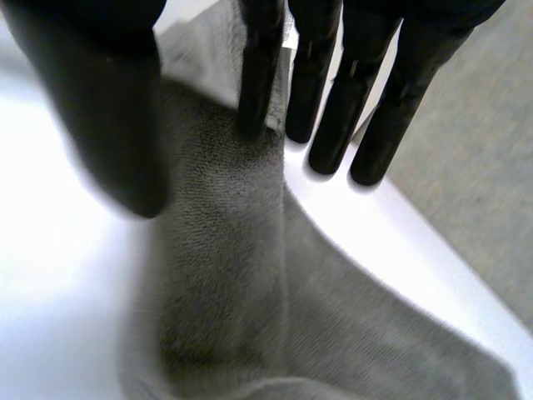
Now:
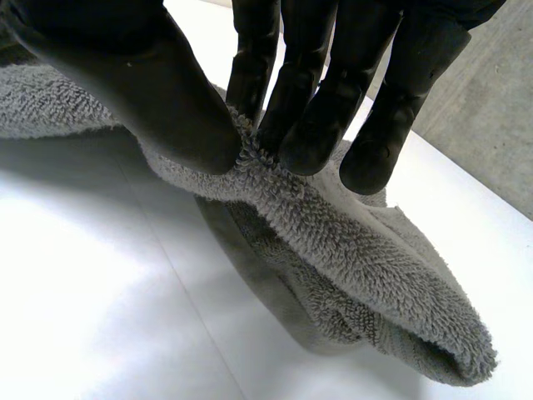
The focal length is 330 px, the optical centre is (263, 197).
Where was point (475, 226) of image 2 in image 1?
out of view
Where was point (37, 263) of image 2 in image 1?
out of view
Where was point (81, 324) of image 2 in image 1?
out of view
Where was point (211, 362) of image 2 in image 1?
out of view
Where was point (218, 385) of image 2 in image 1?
out of view
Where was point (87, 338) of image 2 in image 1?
out of view
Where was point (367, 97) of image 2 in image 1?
[466, 265]
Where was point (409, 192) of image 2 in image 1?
out of view
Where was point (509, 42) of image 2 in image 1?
out of view
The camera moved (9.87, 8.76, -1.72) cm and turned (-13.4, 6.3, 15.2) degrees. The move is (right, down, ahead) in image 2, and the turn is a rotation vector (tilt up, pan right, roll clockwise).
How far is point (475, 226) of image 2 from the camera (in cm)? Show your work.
In image 1: out of view, so can't triangulate
Depth by eye ~ 42.1 cm
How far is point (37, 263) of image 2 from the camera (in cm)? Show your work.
In image 1: out of view, so can't triangulate
Depth by eye ~ 16.9 cm
